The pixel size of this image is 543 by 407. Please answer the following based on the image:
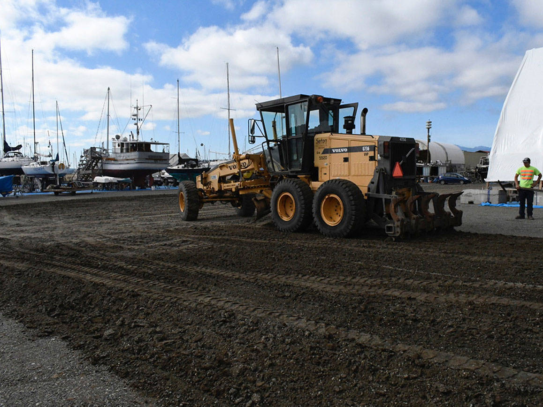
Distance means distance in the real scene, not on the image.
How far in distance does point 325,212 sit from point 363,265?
9.30 ft

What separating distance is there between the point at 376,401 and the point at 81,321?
2.93 meters

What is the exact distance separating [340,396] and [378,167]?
635 cm

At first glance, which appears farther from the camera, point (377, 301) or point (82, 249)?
point (82, 249)

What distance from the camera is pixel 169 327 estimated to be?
4.04 m

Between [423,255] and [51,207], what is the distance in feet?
55.2

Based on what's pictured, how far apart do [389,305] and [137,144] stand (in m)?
40.5

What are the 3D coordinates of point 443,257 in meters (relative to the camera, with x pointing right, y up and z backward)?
(2.46, -0.78, -6.46)

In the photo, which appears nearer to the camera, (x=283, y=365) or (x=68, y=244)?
(x=283, y=365)

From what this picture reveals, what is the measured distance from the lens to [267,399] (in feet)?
9.19

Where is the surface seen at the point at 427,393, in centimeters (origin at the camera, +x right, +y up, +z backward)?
(95, -115, -274)

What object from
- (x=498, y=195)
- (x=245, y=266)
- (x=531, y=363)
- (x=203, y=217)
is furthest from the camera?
(x=498, y=195)

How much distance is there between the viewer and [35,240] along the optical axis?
9455 millimetres

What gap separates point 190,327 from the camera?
13.2 feet

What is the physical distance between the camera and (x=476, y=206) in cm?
1584

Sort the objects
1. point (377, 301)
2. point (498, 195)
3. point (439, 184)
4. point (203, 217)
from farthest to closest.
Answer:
point (439, 184) > point (498, 195) > point (203, 217) > point (377, 301)

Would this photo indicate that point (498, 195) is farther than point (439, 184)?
No

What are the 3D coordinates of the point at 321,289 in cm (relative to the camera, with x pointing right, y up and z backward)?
(55, -95, -502)

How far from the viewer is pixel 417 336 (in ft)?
11.6

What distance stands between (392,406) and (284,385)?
0.69 metres

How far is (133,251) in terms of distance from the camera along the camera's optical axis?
25.5 ft

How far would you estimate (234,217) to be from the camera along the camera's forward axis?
13.0 m

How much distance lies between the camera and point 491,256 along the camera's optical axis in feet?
20.8
